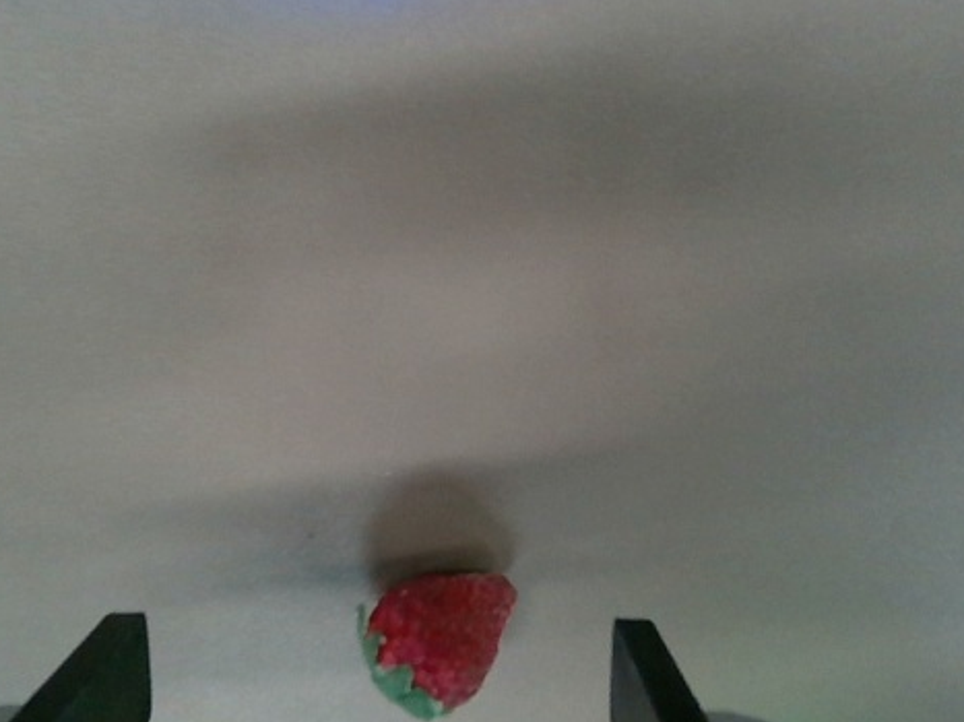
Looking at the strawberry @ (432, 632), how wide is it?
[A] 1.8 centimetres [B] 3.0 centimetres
B

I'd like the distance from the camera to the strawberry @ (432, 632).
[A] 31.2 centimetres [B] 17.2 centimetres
B

